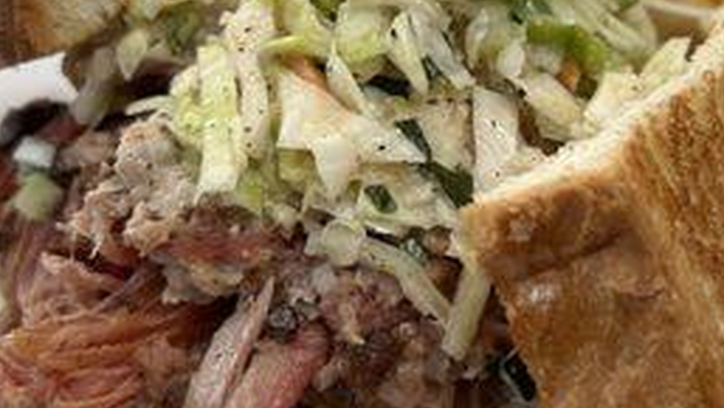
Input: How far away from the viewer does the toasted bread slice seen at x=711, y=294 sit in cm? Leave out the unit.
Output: 30.0
